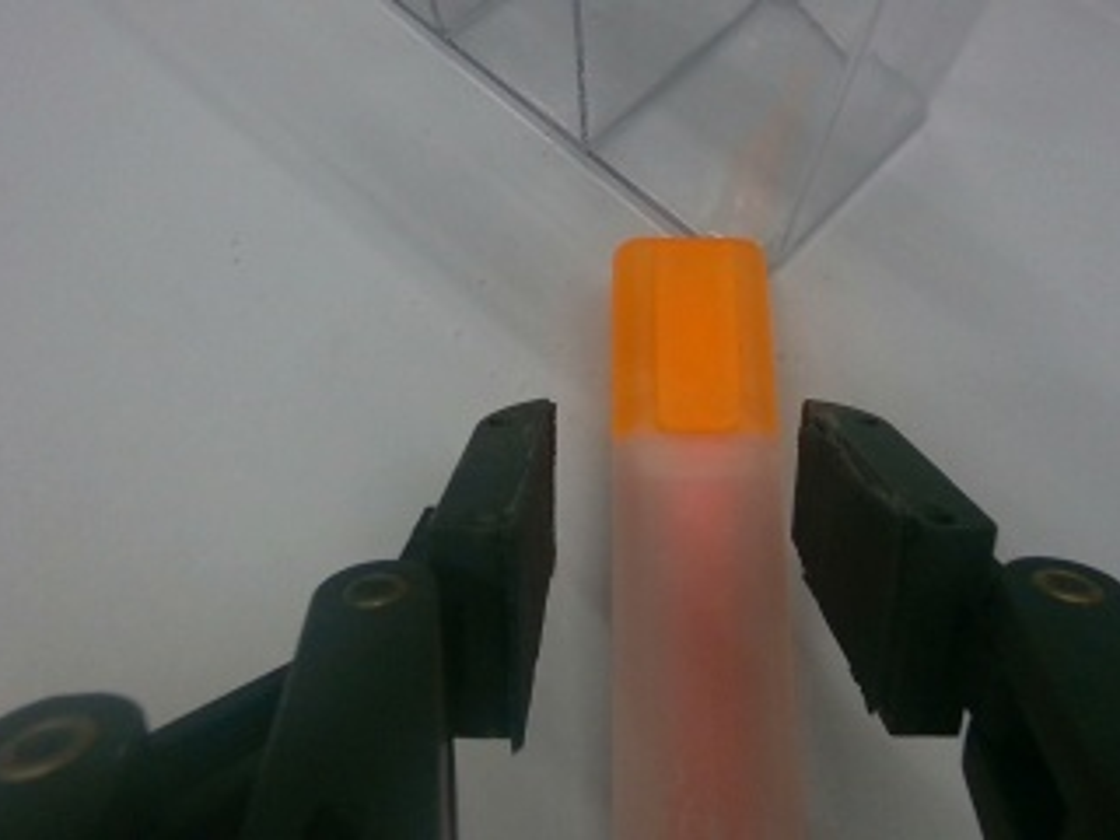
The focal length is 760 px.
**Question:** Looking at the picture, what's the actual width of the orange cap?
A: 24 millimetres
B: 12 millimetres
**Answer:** A

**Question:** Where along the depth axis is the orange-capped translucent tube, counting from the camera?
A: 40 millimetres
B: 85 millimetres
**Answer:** B

